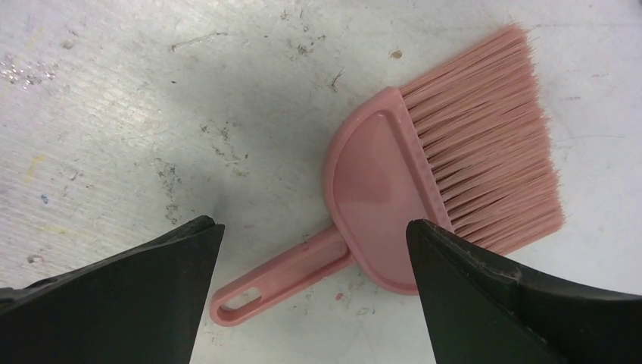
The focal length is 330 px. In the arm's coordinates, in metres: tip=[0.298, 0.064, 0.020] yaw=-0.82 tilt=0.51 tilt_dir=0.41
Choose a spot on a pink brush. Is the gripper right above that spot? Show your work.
Pink brush: pixel (380, 185)
Where the gripper would land: (307, 208)
Offset right in the image ≈ 0.037 m
Offset up in the image ≈ 0.009 m
Image right, in the arm's axes = (cos(yaw), sin(yaw)) = (cos(-0.82), sin(-0.82)) = (0.682, -0.731)
Image up, in the arm's axes = (-sin(yaw), cos(yaw)) = (0.731, 0.682)
Move = offset right · image right + offset up · image up = 0.037 · (0.682, -0.731) + 0.009 · (0.731, 0.682) = (0.032, -0.021) m
Target = tip + move = (0.298, 0.064) + (0.032, -0.021) = (0.330, 0.043) m
Distance to move = √(0.032² + (-0.021)²) = 0.038 m
Lined up (within 0.02 m)? 0.038 ≥ 0.02, so no
